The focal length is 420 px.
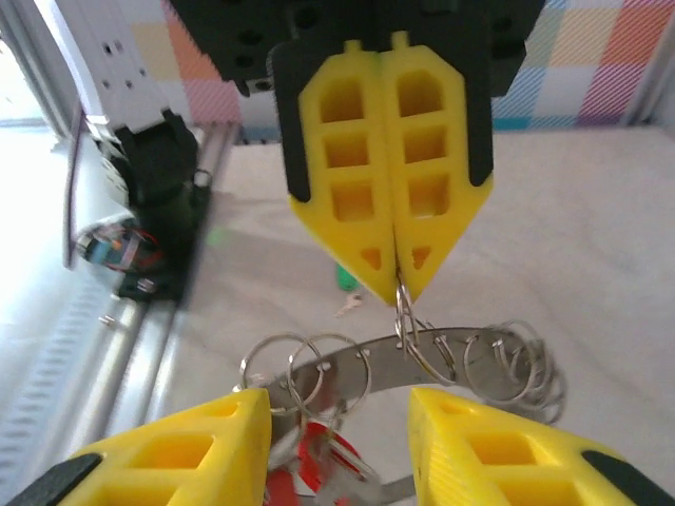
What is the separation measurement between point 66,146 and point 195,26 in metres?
0.706

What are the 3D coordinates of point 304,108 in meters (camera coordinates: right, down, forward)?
(-0.007, -0.035, 0.098)

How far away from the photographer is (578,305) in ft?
1.331

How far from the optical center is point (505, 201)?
53.5 centimetres

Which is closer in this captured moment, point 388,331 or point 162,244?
point 388,331

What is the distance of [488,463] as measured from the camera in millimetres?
72

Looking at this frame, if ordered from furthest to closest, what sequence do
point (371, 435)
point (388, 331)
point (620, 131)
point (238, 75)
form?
1. point (620, 131)
2. point (388, 331)
3. point (371, 435)
4. point (238, 75)

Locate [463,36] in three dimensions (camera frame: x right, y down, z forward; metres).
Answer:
(0.030, -0.050, 0.094)

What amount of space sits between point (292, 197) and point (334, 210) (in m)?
0.011

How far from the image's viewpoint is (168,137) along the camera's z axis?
398mm

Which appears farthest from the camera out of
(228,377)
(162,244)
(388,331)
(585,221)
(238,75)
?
(585,221)

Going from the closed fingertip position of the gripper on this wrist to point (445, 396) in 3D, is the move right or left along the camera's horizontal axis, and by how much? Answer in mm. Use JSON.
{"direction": "right", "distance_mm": 21}

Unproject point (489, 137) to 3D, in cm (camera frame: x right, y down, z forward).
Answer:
(3.7, -2.8, 9.7)

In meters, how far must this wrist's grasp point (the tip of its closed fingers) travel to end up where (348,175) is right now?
0.055

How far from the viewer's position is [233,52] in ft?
0.391

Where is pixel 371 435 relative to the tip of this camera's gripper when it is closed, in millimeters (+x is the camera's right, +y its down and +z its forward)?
(28, 104, 223)

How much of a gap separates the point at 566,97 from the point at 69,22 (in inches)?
29.71

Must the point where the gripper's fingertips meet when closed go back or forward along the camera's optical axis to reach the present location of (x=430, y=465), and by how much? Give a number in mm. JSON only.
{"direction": "back", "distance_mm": 19}

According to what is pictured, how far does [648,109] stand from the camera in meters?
0.735

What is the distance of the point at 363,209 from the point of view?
107 millimetres

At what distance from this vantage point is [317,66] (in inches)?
3.80

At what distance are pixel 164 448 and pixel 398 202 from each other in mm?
71

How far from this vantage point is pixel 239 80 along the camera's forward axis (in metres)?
0.134

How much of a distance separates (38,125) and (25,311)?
480 millimetres

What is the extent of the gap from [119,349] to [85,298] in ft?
0.283

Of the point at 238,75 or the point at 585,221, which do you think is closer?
the point at 238,75
